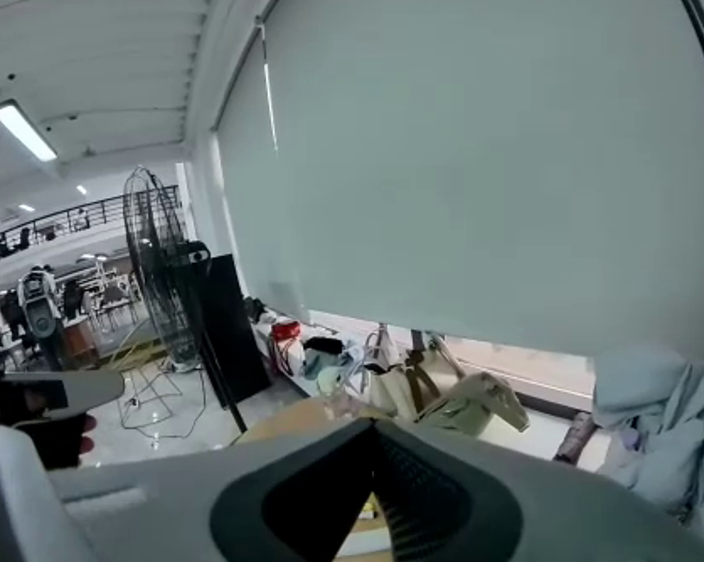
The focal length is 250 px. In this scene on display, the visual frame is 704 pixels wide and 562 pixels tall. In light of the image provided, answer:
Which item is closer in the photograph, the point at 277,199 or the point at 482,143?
the point at 482,143

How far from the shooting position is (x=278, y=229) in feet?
5.551

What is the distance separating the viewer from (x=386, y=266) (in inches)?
37.92

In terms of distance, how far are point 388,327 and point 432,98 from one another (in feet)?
2.772

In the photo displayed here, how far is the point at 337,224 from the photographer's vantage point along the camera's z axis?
1128 mm

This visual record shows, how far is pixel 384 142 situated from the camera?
81.1 centimetres

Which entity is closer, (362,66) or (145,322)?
(362,66)

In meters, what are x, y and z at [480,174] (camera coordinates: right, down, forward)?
(0.336, -0.289, 0.599)

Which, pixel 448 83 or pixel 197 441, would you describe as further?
pixel 197 441

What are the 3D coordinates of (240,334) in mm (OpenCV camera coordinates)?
(-802, 372, 1734)

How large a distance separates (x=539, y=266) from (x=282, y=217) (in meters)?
1.450

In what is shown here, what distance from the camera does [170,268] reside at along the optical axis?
2.872 ft

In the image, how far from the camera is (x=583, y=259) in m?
0.455

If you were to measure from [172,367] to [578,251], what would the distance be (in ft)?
11.142

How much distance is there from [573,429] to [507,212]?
2.038 ft

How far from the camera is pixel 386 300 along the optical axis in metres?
1.015

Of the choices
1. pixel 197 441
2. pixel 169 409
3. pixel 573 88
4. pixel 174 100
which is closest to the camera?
pixel 573 88

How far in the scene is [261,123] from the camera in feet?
5.074

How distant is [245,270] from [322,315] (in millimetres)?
1482

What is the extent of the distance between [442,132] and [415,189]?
0.194 metres

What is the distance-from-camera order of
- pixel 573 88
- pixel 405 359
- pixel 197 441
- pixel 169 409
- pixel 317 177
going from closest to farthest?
pixel 573 88, pixel 405 359, pixel 317 177, pixel 197 441, pixel 169 409

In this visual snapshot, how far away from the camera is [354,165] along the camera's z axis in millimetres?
952

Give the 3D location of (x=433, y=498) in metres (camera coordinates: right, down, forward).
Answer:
(0.024, 0.069, 0.062)
